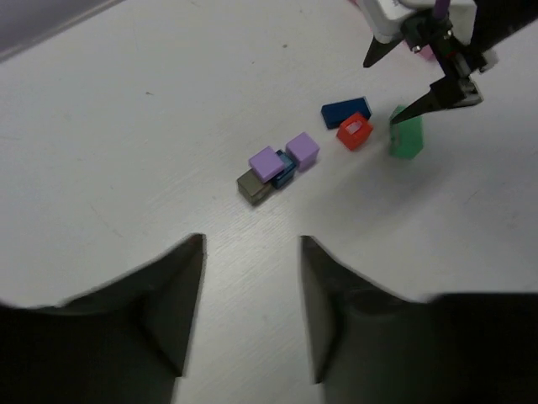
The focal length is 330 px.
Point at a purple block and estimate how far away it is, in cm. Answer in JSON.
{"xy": [266, 163], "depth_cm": 37.0}
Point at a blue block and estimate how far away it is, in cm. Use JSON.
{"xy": [337, 113], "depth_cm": 42.8}
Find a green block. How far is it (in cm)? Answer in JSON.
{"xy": [406, 134], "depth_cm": 40.1}
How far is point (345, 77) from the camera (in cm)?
46.4
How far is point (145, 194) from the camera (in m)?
0.401
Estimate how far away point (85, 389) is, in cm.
5.6
